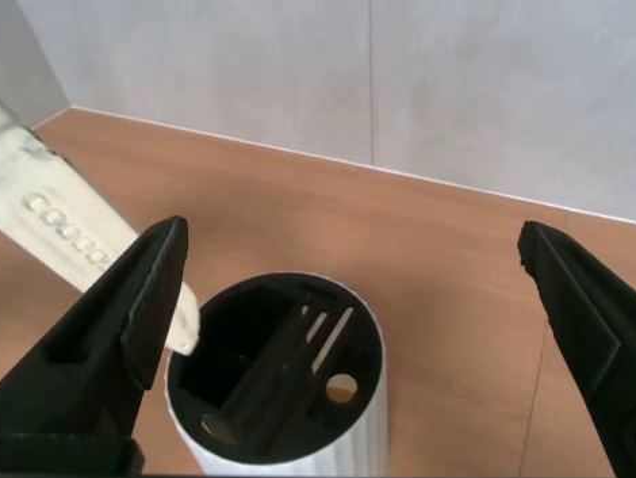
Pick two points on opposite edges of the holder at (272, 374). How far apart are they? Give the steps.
Physical span ~ 14.1 cm
Edges: (167, 374), (384, 374)
Apparent span = 384 - 167 = 217 px
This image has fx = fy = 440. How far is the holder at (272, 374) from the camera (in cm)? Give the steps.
Depth = focal length * physical span / apparent span = 440 * 14.1 / 217 = 28.6 cm
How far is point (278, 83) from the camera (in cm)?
75.8
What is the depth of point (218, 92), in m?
0.839
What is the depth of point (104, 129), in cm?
101.1
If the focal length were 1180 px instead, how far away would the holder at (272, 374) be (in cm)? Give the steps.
Depth = focal length * physical span / apparent span = 1180 * 14.1 / 217 = 76.7 cm
